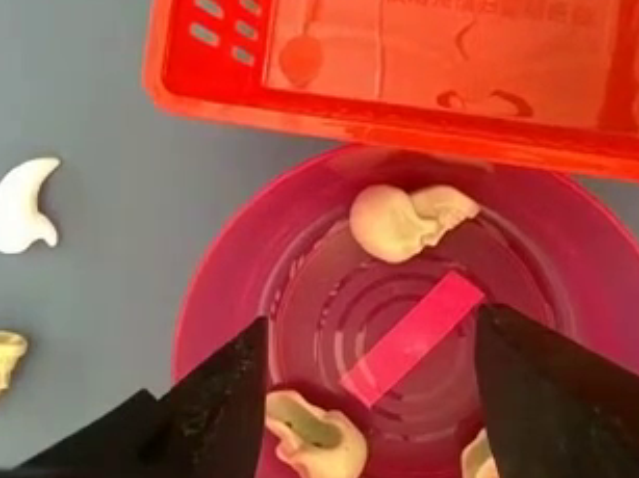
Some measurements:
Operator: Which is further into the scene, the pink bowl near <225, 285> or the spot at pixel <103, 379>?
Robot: the spot at pixel <103, 379>
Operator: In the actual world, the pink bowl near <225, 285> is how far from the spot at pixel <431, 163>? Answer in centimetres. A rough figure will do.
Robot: 6 cm
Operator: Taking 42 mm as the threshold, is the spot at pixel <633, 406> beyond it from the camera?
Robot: yes
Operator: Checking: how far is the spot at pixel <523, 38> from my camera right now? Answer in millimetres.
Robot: 191 mm
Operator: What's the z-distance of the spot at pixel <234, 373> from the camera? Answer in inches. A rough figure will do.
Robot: 3 in
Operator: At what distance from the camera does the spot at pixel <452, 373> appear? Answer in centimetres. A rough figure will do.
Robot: 20 cm
